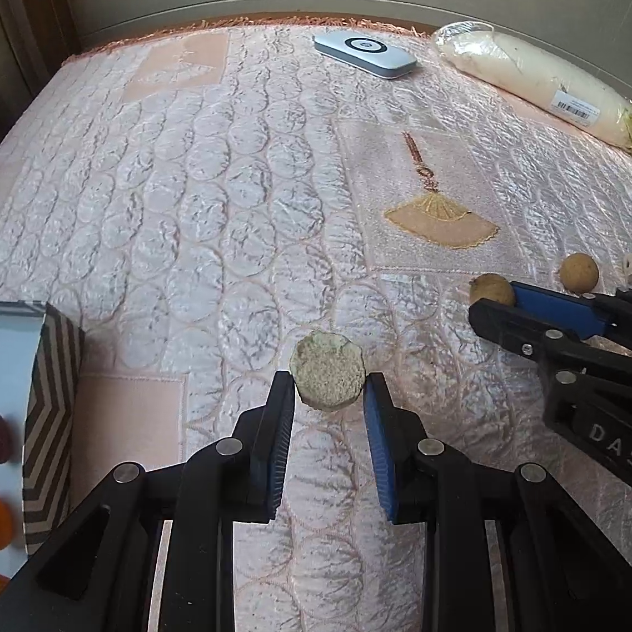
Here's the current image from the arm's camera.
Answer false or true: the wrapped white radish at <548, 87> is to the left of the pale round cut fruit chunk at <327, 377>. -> false
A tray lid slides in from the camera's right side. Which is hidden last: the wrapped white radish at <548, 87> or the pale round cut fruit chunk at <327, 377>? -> the pale round cut fruit chunk
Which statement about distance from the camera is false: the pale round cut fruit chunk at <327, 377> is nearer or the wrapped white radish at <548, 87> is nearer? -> the wrapped white radish is nearer
